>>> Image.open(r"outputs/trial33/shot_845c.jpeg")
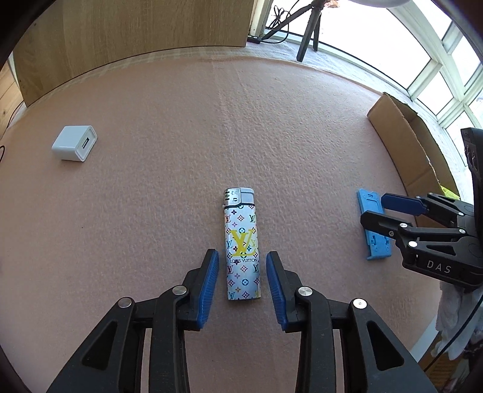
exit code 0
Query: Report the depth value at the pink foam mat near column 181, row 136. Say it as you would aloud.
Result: Sixteen centimetres
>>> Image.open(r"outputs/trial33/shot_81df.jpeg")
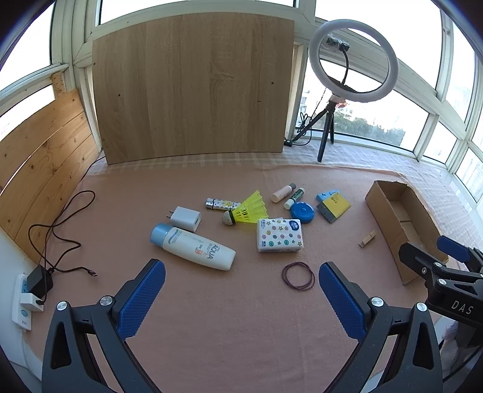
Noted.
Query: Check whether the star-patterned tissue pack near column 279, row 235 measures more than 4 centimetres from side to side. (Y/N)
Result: Y
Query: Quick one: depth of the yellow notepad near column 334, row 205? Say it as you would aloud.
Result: Thirty-nine centimetres
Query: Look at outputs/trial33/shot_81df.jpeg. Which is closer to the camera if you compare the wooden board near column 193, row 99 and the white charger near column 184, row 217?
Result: The white charger
